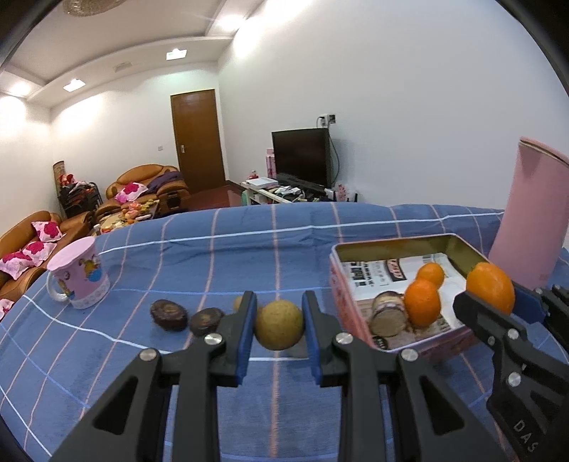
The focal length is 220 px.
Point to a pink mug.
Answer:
(79, 273)

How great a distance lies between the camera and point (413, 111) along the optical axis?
0.850 meters

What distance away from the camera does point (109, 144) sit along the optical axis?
110.88 inches

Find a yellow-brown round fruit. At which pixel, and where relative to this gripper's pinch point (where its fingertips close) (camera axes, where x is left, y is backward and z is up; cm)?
(279, 324), offset (-0.1, 3.1, -0.4)

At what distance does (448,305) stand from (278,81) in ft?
7.903

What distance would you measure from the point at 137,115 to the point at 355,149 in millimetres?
3924

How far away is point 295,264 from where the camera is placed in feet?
0.927

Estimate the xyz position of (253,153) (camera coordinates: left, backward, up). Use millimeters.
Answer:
(351, -2894, 1271)

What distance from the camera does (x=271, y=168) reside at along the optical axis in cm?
226.4

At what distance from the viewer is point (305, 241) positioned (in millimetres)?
291

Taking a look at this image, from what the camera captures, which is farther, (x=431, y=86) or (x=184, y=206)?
(x=184, y=206)

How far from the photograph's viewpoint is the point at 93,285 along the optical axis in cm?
23.6

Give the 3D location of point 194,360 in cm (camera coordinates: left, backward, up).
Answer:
(3.0, -6.5, -4.2)

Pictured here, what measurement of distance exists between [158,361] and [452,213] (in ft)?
1.366

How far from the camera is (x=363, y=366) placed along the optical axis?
0.062 m

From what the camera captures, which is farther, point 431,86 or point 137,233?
point 431,86

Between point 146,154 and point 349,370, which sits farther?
point 146,154

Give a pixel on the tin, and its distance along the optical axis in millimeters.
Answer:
(405, 245), 254 millimeters

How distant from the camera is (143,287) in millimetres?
268

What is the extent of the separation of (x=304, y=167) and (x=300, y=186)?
0.555 ft
